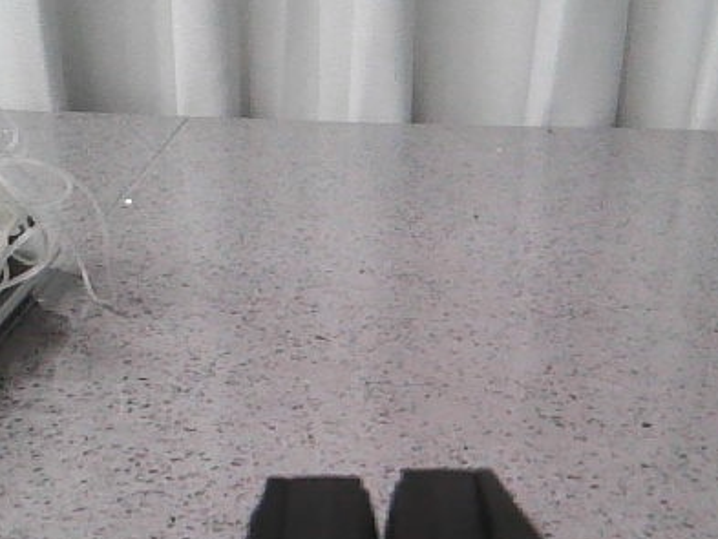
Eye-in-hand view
Input: The surface at [581, 17] and the surface at [110, 306]: distance? Measure in millimetres.
Output: 448 mm.
Input: The surface at [523, 4] and the surface at [79, 46]: distance? Measure in millimetres.
Output: 338 mm.
Input: The surface at [79, 391] and the surface at [433, 454]: distance? Measure in millimetres.
Output: 127 mm.
Input: What's the camera depth reading for the surface at [79, 46]? Measure in millimetres.
Output: 694 mm.
Input: How far does the surface at [581, 17] lie from the point of view of this shot? Measure in millimetres.
Output: 676 mm.
Input: Estimate the distance from the camera to the surface at [79, 391]. Measure in millimetres.
Output: 317 mm.
Input: Between the surface at [110, 306] and the surface at [433, 454], which is nearer the lens?
Output: The surface at [433, 454].
